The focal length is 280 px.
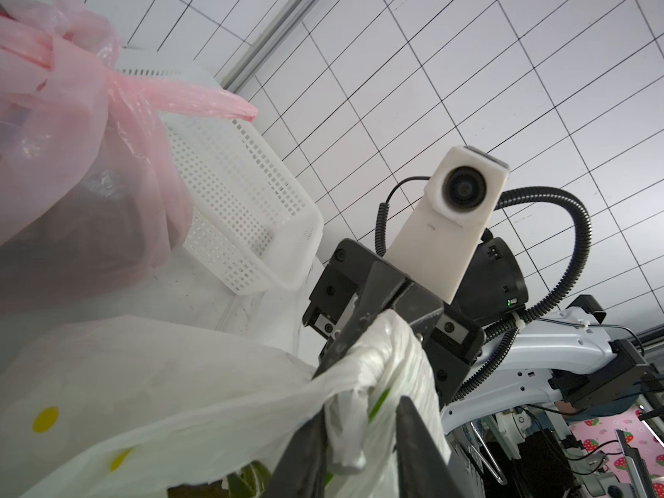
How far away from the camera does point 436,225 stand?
0.513 ft

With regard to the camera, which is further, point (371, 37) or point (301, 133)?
point (301, 133)

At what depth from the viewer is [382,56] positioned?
1.970ft

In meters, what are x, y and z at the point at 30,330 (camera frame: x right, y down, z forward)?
(-0.259, 0.066, 0.259)

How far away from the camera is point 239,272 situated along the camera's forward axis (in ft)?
1.30

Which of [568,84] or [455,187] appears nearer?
[455,187]

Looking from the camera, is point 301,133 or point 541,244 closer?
point 541,244

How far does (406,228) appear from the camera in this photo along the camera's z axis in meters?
0.17

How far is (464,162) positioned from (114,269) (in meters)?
0.32

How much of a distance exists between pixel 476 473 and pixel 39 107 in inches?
42.27

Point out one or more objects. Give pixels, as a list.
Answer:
- pineapple (238, 481)

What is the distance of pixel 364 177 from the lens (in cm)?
68.2

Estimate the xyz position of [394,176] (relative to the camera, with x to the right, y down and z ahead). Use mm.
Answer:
(152, -162, 656)

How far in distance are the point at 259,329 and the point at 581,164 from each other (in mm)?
675

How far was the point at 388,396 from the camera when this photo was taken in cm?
9.1

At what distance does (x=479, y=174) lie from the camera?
138mm

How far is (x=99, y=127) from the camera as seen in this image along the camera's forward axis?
190mm

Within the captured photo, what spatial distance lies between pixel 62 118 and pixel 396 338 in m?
0.23
